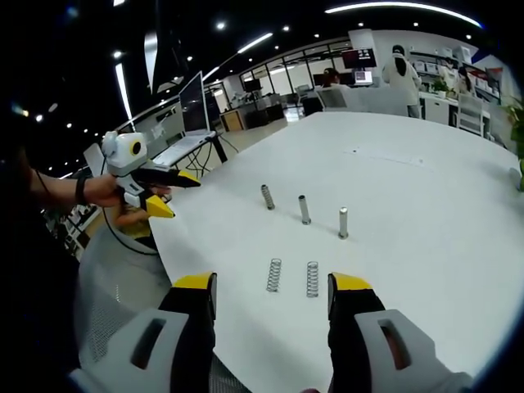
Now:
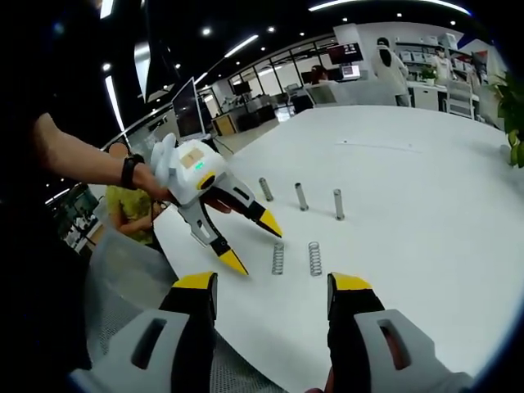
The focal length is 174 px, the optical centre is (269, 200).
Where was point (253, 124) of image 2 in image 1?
[261, 122]
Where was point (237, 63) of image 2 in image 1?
[250, 60]
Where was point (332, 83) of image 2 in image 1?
[344, 88]
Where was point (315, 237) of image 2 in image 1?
[315, 253]
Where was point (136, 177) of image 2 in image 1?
moved
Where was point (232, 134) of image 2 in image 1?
[240, 131]
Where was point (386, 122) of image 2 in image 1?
[397, 133]
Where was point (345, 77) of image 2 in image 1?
[357, 82]
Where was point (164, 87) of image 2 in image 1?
[175, 78]
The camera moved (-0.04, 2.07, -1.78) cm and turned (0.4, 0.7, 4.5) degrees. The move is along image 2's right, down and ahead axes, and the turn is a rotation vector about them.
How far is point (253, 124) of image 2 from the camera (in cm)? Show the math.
In image 1: (261, 122)
Lens distortion: small
Without the rotation = (261, 122) rotated by (-0.4, -0.7, -4.5) degrees = (253, 124)
Parallax in x = 253 − 253 = 0 px, too small to triangulate
Depth ≈ 477.0 cm
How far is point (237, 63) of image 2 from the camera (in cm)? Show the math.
In image 1: (250, 60)
Lens distortion: too large to triangulate
Depth ≈ 453.1 cm
